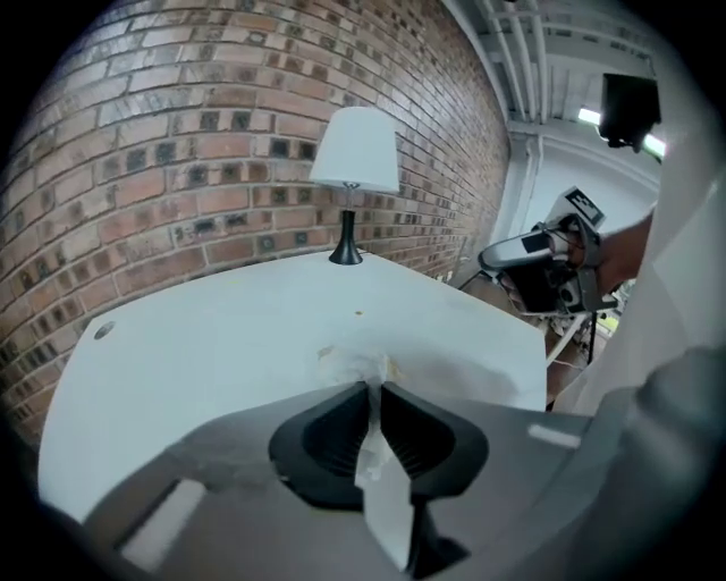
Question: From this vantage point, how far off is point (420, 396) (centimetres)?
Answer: 8.4 centimetres

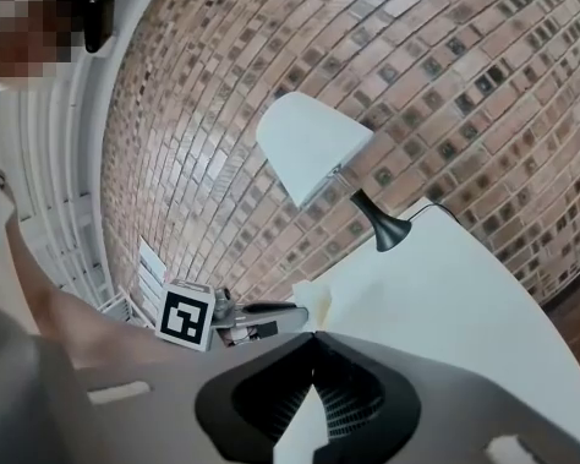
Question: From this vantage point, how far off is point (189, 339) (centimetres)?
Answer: 17.9 centimetres

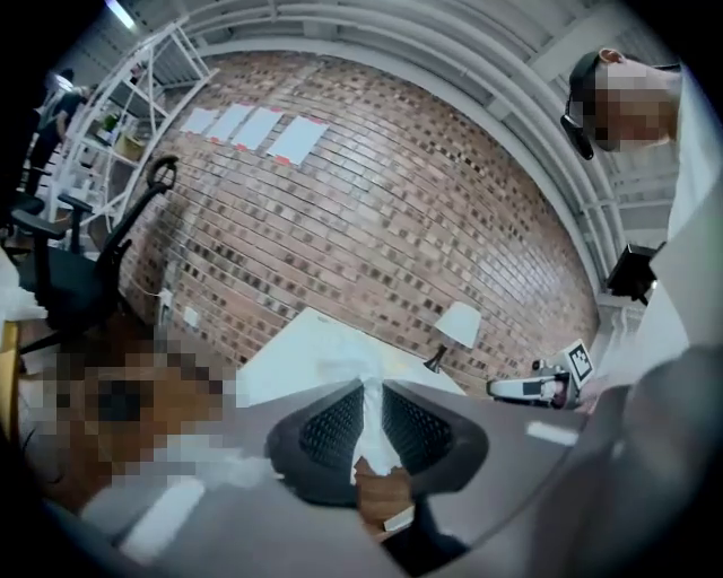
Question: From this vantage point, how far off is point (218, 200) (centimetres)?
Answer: 67.2 centimetres

